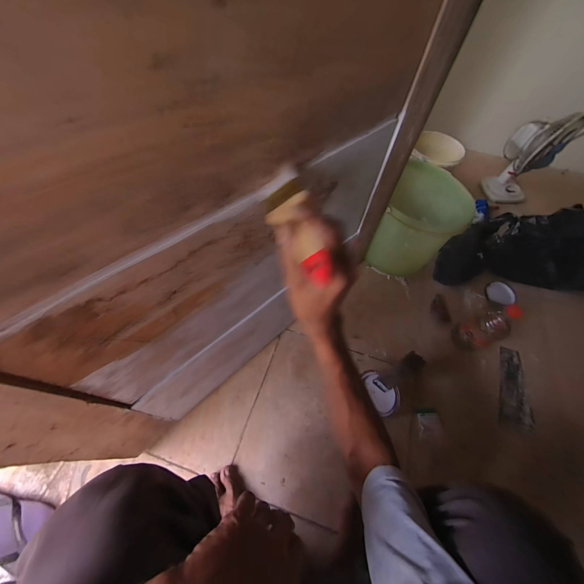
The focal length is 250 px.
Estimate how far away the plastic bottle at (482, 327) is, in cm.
68.2
